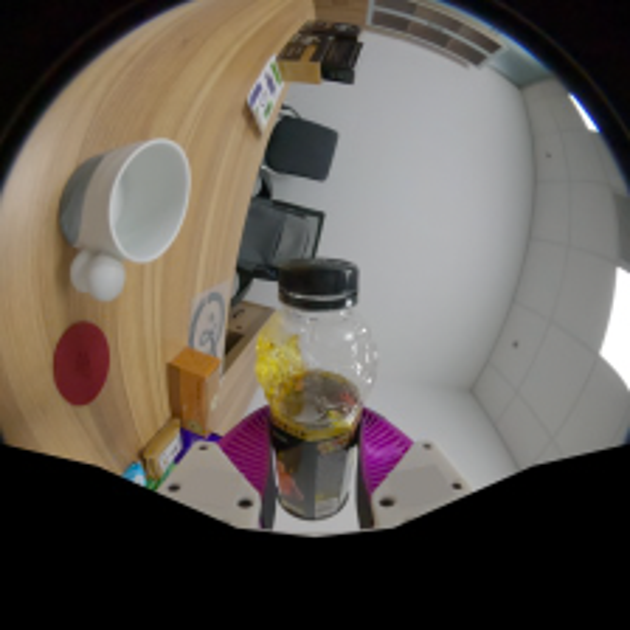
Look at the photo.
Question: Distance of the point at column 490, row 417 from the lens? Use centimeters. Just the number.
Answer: 155.5

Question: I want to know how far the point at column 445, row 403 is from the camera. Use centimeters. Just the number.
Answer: 170.2

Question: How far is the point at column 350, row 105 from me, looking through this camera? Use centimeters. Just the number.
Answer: 123.9

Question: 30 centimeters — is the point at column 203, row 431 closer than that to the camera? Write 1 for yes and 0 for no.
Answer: 0

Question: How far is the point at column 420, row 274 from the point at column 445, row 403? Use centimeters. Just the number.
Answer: 106.1

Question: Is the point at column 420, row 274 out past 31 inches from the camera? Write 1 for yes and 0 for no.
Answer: 1

